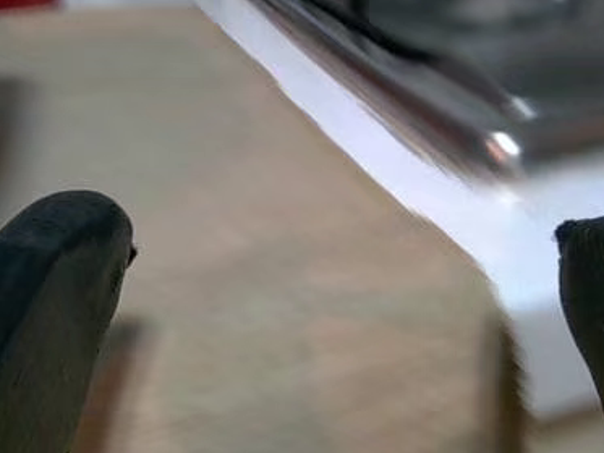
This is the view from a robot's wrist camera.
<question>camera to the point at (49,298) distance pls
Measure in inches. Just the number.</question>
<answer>2.8</answer>
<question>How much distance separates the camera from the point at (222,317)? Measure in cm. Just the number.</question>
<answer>12.5</answer>
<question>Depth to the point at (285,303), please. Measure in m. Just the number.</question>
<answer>0.128</answer>
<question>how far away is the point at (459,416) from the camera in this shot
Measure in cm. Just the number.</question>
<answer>13.1</answer>
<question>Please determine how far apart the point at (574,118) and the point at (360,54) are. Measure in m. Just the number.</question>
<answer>0.099</answer>
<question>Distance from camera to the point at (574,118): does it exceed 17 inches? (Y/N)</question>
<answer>N.</answer>
